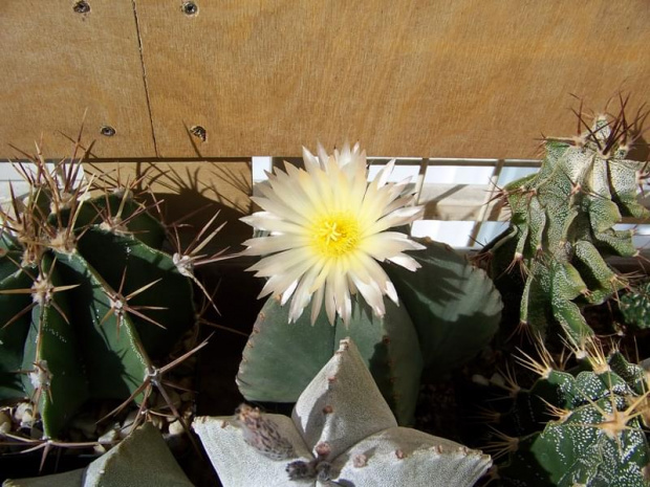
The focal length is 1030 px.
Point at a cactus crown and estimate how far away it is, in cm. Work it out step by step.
Pixel: (569, 226)
Opposite edges: (534, 333), (624, 101)
Apparent size = sqrt((624 - 534)^2 + (333 - 101)^2) = 249 px
Physical size ≈ 10.2 cm
Depth = focal length * physical size / apparent size = 1030 * 10.2 / 249 = 42.2 cm
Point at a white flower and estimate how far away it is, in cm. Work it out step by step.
Pixel: (330, 234)
Opposite edges: (282, 303), (391, 160)
Apparent size = sqrt((391 - 282)^2 + (303 - 160)^2) = 180 px
Physical size ≈ 6.8 cm
Depth = focal length * physical size / apparent size = 1030 * 6.8 / 180 = 38.9 cm
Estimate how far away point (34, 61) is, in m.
0.418
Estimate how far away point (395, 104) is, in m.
0.441
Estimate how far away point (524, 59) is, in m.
0.424
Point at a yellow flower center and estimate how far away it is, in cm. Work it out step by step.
Pixel: (336, 235)
Opposite edges: (313, 246), (358, 222)
Apparent size = sqrt((358 - 313)^2 + (246 - 222)^2) = 51 px
Physical size ≈ 1.9 cm
Depth = focal length * physical size / apparent size = 1030 * 1.9 / 51 = 38.4 cm
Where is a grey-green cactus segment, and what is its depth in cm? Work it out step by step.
Pixel: (384, 342)
Opposite edges: (237, 376), (499, 299)
Apparent size = sqrt((499 - 237)^2 + (376 - 299)^2) = 273 px
Physical size ≈ 10.8 cm
Depth = focal length * physical size / apparent size = 1030 * 10.8 / 273 = 40.7 cm
